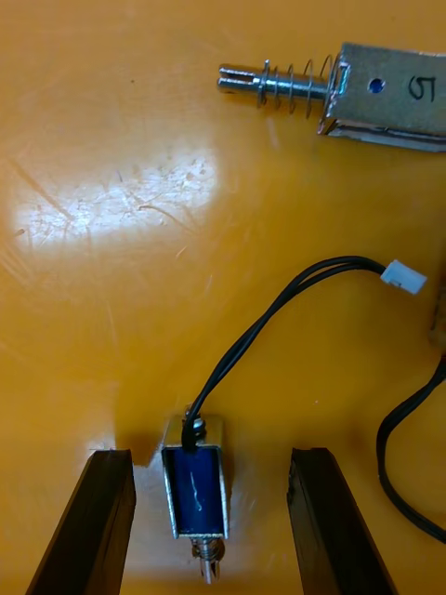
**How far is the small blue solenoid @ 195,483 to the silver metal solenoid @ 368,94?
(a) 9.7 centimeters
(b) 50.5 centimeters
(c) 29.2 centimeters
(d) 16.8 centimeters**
(a)

